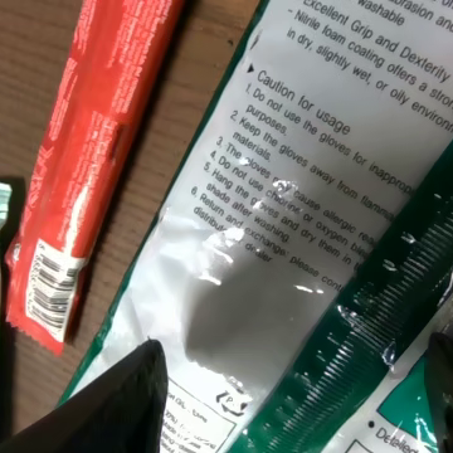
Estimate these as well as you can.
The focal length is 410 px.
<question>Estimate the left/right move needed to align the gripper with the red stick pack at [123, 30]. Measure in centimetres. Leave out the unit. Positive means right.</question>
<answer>-4</answer>
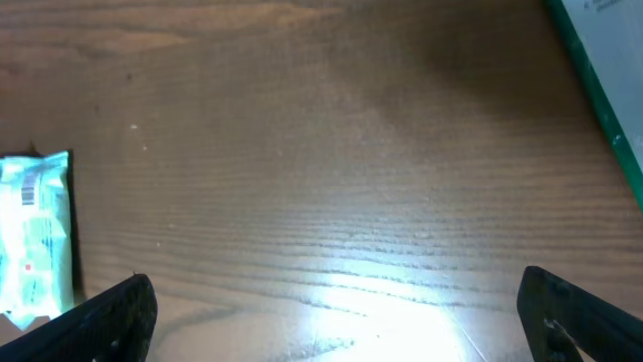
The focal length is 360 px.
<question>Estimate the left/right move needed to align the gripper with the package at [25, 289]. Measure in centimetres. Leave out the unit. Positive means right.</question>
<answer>-23</answer>
